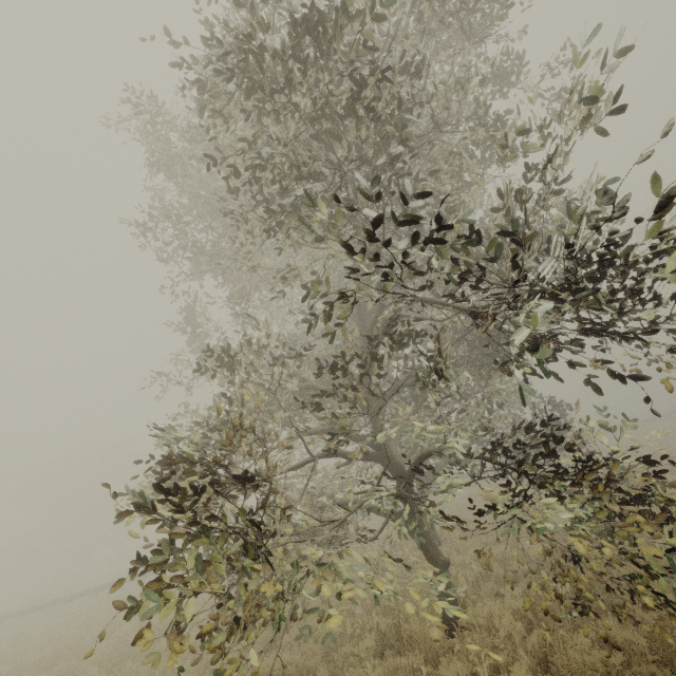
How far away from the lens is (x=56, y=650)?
11.3 m

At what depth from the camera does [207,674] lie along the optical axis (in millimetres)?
7273

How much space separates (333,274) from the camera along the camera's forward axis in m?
11.6

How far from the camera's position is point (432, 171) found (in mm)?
5402

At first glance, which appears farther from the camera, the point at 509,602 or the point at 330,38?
the point at 509,602

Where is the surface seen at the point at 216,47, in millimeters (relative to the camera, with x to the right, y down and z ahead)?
(-1537, -3666, 4258)

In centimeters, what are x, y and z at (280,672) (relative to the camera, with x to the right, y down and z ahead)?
(-109, 635, 642)

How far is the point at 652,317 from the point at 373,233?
3.05 m

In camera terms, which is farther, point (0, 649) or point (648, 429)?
point (648, 429)

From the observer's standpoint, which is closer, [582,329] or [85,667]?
[582,329]

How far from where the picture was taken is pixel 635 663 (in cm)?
496

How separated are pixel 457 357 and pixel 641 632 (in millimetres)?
6129

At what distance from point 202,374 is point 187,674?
6.76 meters

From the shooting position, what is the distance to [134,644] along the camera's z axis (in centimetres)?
324

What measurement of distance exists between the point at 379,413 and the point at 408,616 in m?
4.83

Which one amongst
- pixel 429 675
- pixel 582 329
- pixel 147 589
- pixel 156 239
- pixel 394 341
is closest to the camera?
pixel 147 589

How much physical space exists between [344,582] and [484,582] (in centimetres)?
696

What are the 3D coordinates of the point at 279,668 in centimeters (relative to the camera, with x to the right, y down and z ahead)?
(-116, 653, 669)

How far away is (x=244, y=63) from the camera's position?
4.11 m

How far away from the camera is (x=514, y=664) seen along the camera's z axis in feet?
17.5

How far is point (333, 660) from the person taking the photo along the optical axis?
725 cm

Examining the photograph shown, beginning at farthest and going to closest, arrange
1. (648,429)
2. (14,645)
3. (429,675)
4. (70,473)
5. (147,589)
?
(70,473), (648,429), (14,645), (429,675), (147,589)
